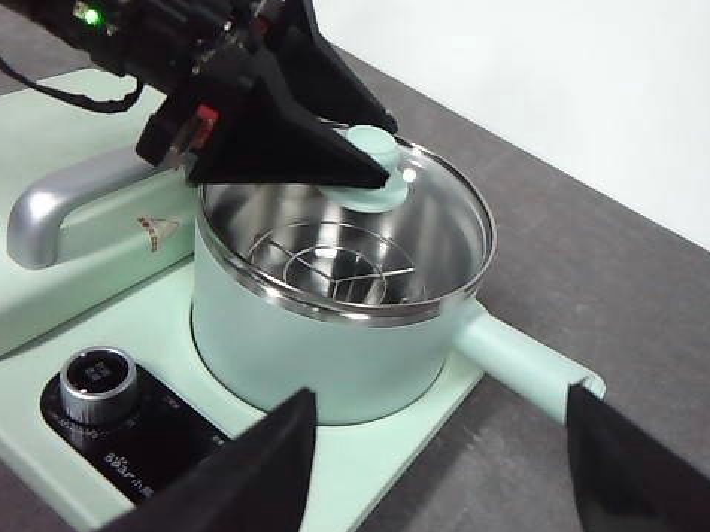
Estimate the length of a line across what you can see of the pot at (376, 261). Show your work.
True span ≈ 14.8 cm
Edges: (393, 138), (399, 409)
Span in pixels = √((399 − 393)² + (409 − 138)²) = 271 px
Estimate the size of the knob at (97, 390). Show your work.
True span ≈ 3.7 cm
Edges: (94, 347), (101, 424)
Span in pixels = √((101 − 94)² + (424 − 347)²) = 77 px
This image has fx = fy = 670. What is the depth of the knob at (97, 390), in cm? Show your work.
Distance from the camera = focal length × true span ÷ span in pixels = 670 × 3.7 ÷ 77 = 32.2 cm
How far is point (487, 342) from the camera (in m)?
0.353
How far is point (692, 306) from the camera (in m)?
0.625
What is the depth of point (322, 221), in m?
0.417
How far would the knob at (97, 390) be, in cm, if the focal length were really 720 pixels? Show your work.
Distance from the camera = focal length × true span ÷ span in pixels = 720 × 3.7 ÷ 77 = 34.6 cm
